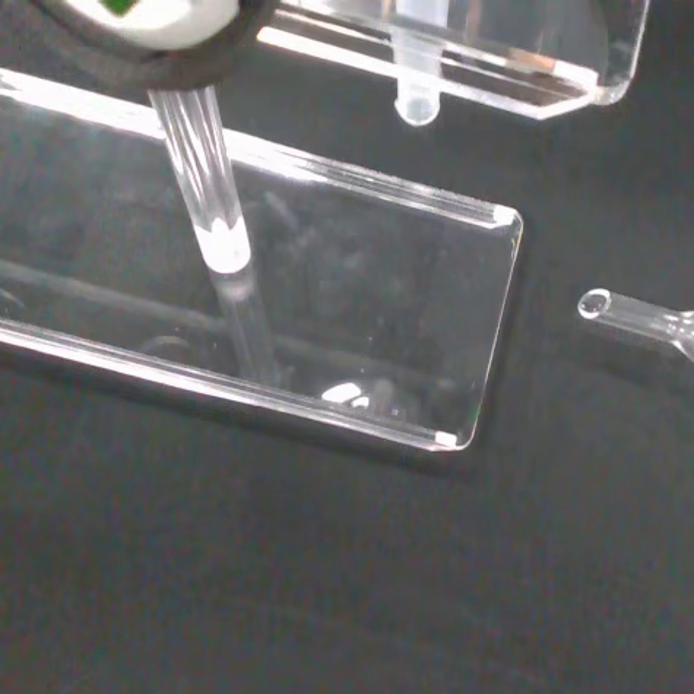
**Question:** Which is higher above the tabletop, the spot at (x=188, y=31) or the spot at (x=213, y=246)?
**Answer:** It's the spot at (x=188, y=31).

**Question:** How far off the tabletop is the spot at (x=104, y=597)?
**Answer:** It's 0.0 centimetres up.

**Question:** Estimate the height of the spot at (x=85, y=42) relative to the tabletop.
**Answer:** It's 16.3 centimetres up.

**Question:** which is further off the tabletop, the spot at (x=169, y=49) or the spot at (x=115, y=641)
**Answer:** The spot at (x=169, y=49) is higher.

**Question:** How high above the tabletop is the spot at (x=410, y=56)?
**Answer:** It's 17.8 centimetres up.

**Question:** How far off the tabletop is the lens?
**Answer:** The camera is at 29.5 centimetres.

